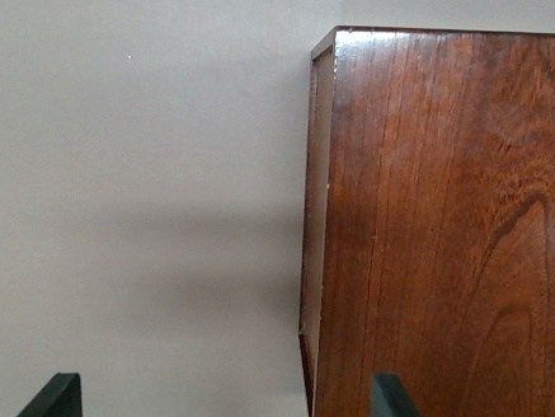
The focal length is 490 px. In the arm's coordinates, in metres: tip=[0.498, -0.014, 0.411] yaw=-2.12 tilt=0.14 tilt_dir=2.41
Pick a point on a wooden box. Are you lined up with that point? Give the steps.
Wooden box: at (484, 209)
Going straight down, the gripper lands at: (258, 170)
Offset right in the picture ≈ 0.173 m
Offset up in the picture ≈ 0.005 m (measured in the arm's xy plane; from this camera angle, the point appears below the landing spot)
Picture right, in the arm's axes = (cos(yaw), sin(yaw)) = (cos(-2.12), sin(-2.12)) = (-0.522, -0.853)
Picture up, in the arm's axes = (-sin(yaw), cos(yaw)) = (0.853, -0.522)
Move = offset right × picture right + offset up × picture up = 0.173 × (-0.522, -0.853) + 0.005 × (0.853, -0.522) = (-0.086, -0.150) m
Target = tip + move = (0.498, -0.014) + (-0.086, -0.150) = (0.412, -0.164) m
Distance to move = √((-0.086)² + (-0.150)²) = 0.173 m
Lined up (within 0.02 m)? 0.173 ≥ 0.02, so no
